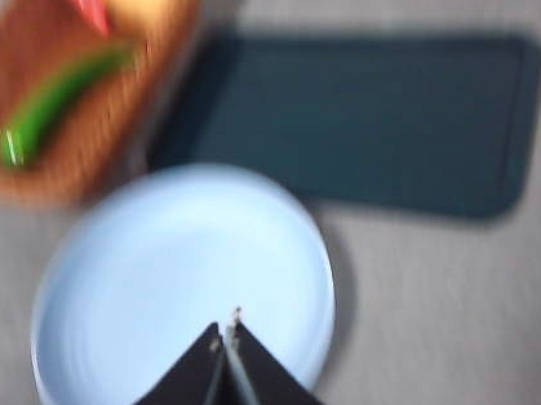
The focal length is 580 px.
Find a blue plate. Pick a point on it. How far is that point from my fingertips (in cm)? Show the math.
Where the fingertips would meet: at (225, 337), depth ≈ 13.4 cm
Blue plate: at (194, 243), depth ≈ 41.1 cm
Forward = object depth - fingertip depth = 41.1 - 13.4 = 27.7 cm
Right of the fingertips ≈ -2.2 cm
Down from the fingertips ≈ -1.3 cm
Total distance = sqrt(forward^2 + right^2 + down^2) = sqrt(27.7^2 + (-2.2)^2 + (-1.3)^2) = 27.8 cm
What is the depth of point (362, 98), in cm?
42.6
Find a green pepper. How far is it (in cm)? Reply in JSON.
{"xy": [25, 133], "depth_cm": 46.2}
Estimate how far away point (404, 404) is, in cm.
31.9
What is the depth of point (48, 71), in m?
0.540
